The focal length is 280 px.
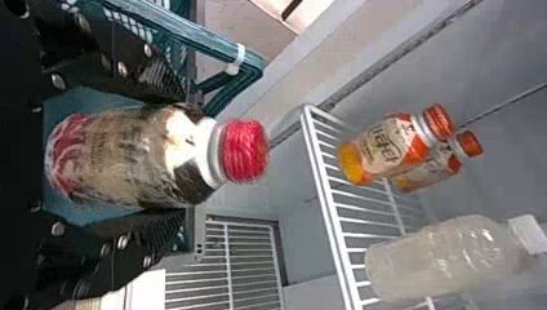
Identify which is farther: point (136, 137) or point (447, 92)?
point (447, 92)

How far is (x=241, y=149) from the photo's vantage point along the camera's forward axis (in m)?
0.164

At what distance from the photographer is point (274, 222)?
0.867 metres

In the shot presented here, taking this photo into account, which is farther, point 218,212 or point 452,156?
point 218,212

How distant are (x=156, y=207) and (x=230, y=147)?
58 mm

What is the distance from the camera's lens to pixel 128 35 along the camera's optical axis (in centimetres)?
13.2

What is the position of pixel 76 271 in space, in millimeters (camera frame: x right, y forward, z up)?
(-77, 107, -45)

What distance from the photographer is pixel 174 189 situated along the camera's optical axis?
15.8 centimetres

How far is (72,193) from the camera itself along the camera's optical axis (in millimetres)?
171

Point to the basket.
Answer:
(187, 30)

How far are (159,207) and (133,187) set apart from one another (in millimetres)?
19

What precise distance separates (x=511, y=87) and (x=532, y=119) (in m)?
0.076

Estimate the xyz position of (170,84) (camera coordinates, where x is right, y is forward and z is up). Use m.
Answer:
(-0.065, 0.169, 0.042)

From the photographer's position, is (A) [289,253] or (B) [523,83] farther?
(A) [289,253]

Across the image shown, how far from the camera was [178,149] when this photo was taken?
0.156 metres

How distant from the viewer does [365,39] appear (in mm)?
308

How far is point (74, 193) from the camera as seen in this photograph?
6.72 inches

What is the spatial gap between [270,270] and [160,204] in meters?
0.685
